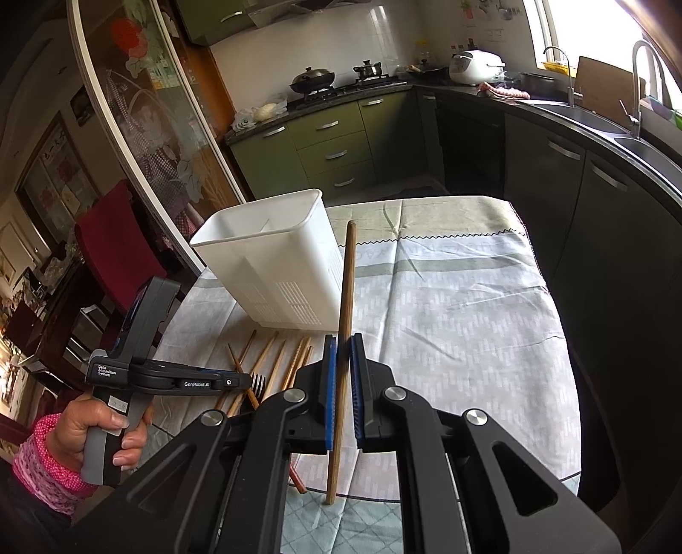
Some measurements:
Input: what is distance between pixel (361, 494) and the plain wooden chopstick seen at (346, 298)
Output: 19.1 cm.
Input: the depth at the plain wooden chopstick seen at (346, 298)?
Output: 12.4 cm.
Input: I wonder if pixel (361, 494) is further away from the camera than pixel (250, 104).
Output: No.
